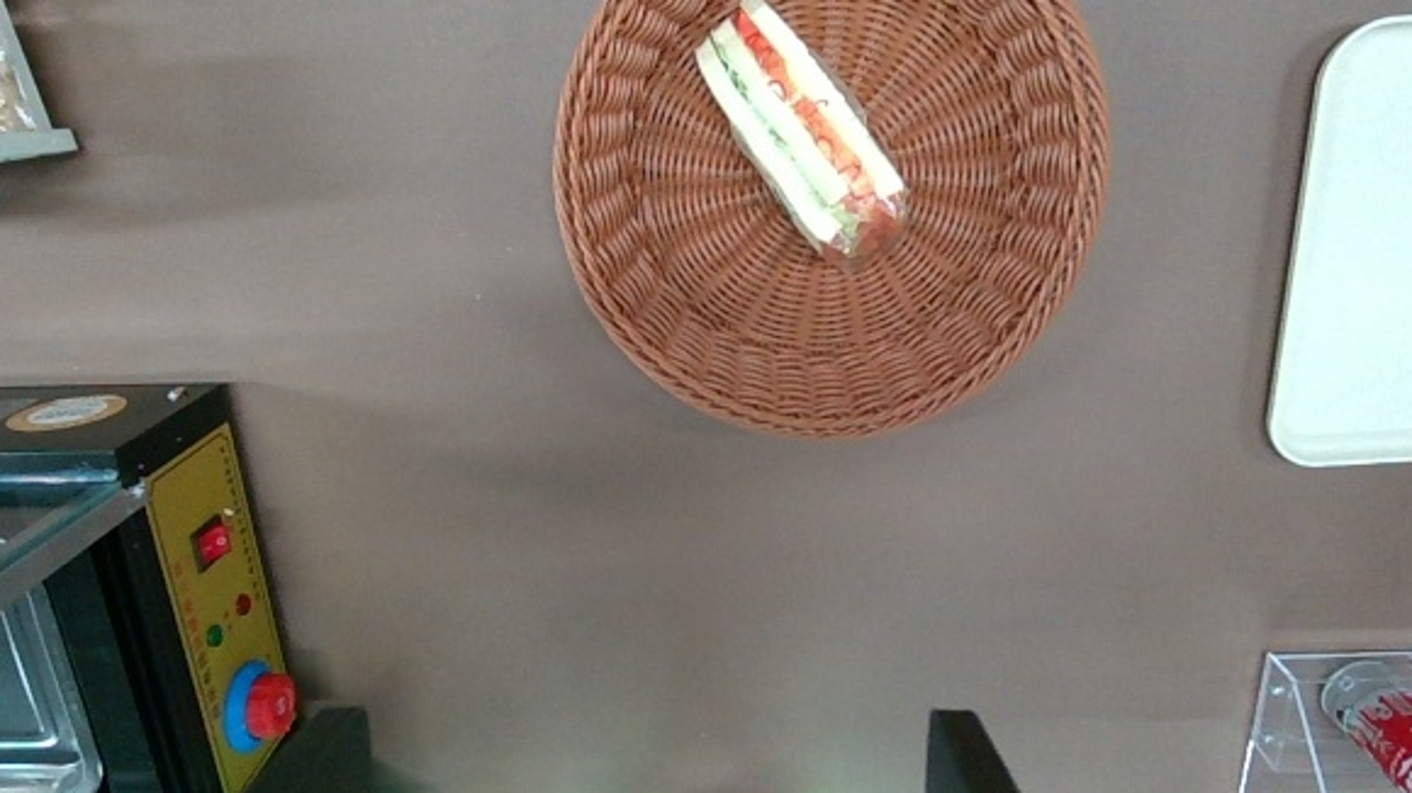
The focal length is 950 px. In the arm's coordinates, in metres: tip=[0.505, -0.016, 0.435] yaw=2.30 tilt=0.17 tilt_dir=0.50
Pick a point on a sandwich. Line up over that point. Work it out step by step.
Sandwich: pixel (799, 122)
Going straight down, the gripper lands at: (728, 277)
Error right in the picture ≈ 0.037 m
Error up in the picture ≈ 0.090 m
Picture right, in the arm's axes = (cos(yaw), sin(yaw)) = (cos(2.30), sin(2.30)) = (-0.666, 0.746)
Picture up, in the arm's axes = (-sin(yaw), cos(yaw)) = (-0.746, -0.666)
Move = error right · picture right + error up · picture up = 0.037 · (-0.666, 0.746) + 0.090 · (-0.746, -0.666) = (-0.092, -0.032) m
Target = tip + move = (0.505, -0.016) + (-0.092, -0.032) = (0.413, -0.048) m
Distance to move = √((-0.092)² + (-0.032)²) = 0.097 m
Lined up already (within 0.02 m)? 0.097 ≥ 0.02, so no
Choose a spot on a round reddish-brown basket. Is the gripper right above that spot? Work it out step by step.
Round reddish-brown basket: pixel (648, 288)
Going straight down, the gripper lands at: (728, 277)
Error right in the picture ≈ -0.046 m
Error up in the picture ≈ -0.003 m
Picture right, in the arm's axes = (cos(yaw), sin(yaw)) = (cos(2.30), sin(2.30)) = (-0.666, 0.746)
Picture up, in the arm's axes = (-sin(yaw), cos(yaw)) = (-0.746, -0.666)
Move = error right · picture right + error up · picture up = -0.046 · (-0.666, 0.746) + (-0.003) · (-0.746, -0.666) = (0.033, -0.032) m
Target = tip + move = (0.505, -0.016) + (0.033, -0.032) = (0.538, -0.048) m
Distance to move = √(0.033² + (-0.032)²) = 0.046 m
Lined up (within 0.02 m)? 0.046 ≥ 0.02, so no
